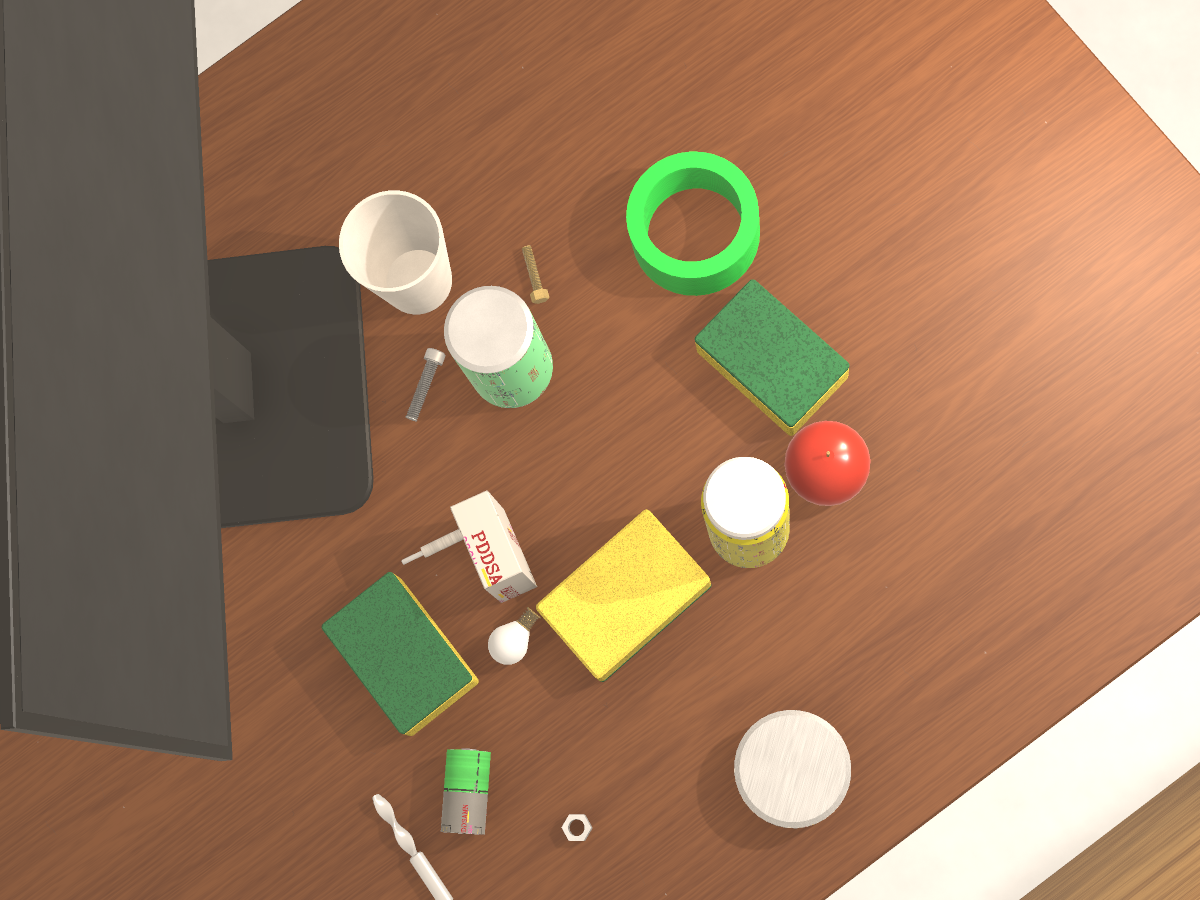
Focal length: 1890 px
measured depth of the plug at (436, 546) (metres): 1.46
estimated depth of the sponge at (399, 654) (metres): 1.42
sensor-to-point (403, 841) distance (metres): 1.42
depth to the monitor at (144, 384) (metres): 1.20
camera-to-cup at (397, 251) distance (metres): 1.51
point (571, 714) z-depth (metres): 1.44
